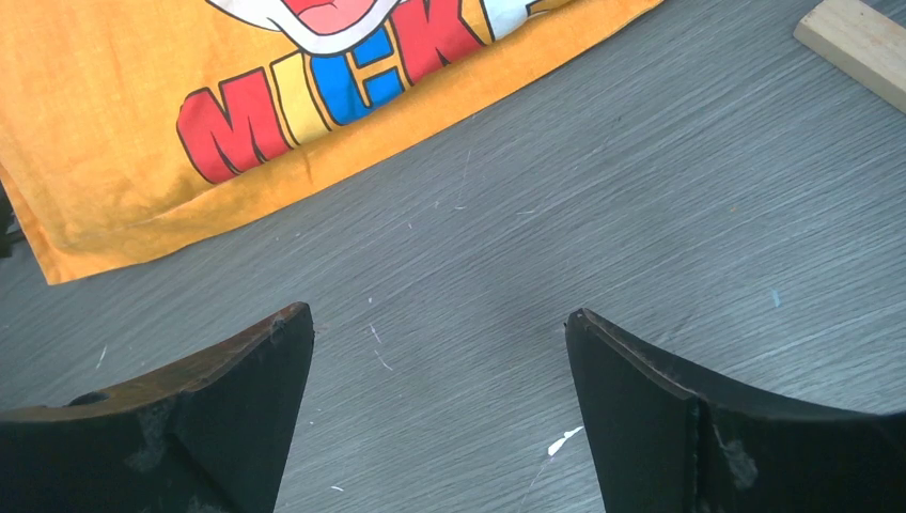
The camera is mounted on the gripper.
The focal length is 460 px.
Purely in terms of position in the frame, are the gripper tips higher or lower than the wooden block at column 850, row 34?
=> Lower
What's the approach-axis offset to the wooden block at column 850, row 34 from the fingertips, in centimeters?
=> Approximately 16.7 centimeters
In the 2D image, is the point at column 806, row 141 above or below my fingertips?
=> Above
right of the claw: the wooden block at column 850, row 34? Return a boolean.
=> True
